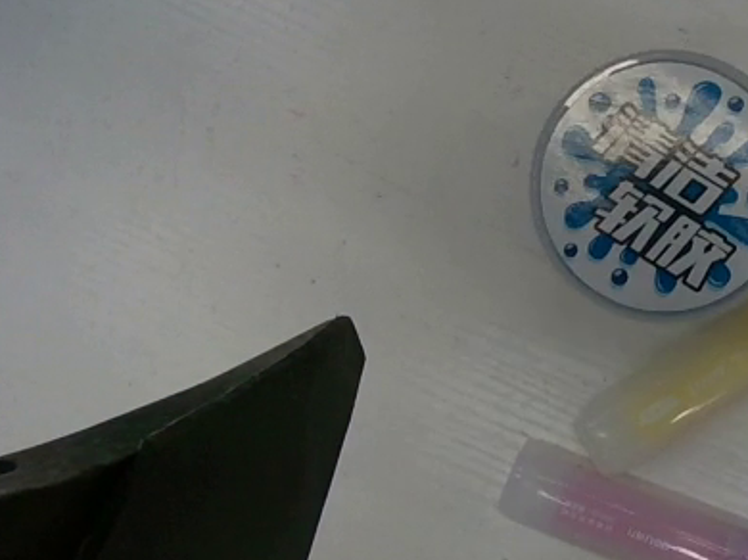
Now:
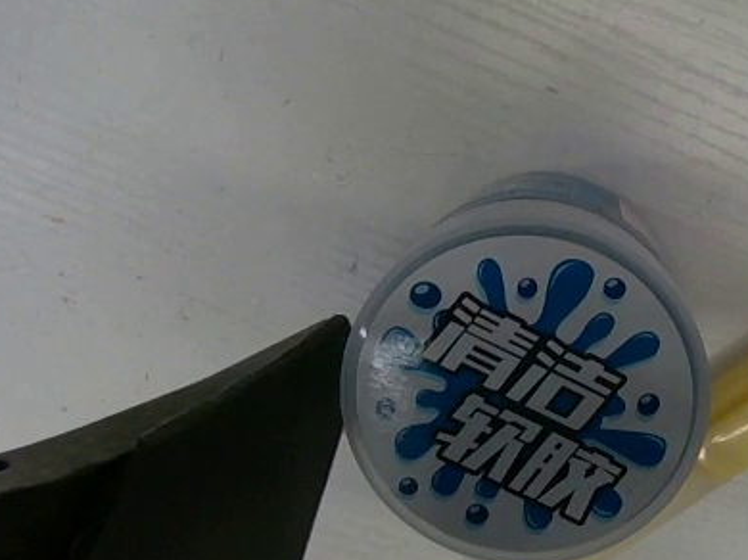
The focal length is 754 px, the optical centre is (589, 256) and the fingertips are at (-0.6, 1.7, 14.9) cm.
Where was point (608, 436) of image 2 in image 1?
[724, 220]
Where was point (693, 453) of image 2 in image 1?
out of view
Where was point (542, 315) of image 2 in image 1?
[681, 122]
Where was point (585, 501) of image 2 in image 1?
[703, 272]
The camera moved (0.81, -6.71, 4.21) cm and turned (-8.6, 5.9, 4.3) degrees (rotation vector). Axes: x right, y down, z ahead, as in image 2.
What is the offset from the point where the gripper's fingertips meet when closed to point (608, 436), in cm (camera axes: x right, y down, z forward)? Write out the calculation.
In image 1: (724, 220)
Lens distortion: small
With the camera's turn undone = (724, 220) rotated by (8.6, -5.9, -4.3) degrees = (639, 99)
Shift in y = 99 - 436 = -337 px
Pixels from centre = 99 - 256 = -157 px
Depth = (focal length * move down - pixels from centre * move ahead) / shift = (754 * (-6.71) - (-157) * 4.21) / (-337) = (-5059.34 - (-660.97)) / (-337) = -4398.37 / (-337) = 13.1 cm
Right of the camera = (x - centre x) * depth / focal length = (608 - 589) * 13.1 / 754 = 0.3 cm
Down from the camera = (y - centre y) * depth / focal length = (436 - 256) * 13.1 / 754 = 3.1 cm
Offset = (right, down, depth) - fingertips = (0.3, 3.1, 13.1) - (-0.6, 1.7, 14.9) = (0.9, 1.4, -1.8) cm
Between the fingers? yes
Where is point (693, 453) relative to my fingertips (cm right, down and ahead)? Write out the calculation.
In image 1: out of view, so can't triangulate
Depth by eye ≈ 13.2 cm
Right of the camera = (x - centre x) * depth / focal length = (693 - 589) * 13.2 / 754 = 1.8 cm
Down from the camera = (y - centre y) * depth / focal length = (453 - 256) * 13.2 / 754 = 3.4 cm
Offset = (right, down, depth) - fingertips = (1.8, 3.4, 13.2) - (-0.6, 1.7, 14.9) = (2.4, 1.7, -1.7) cm
Between the fingers? maybe
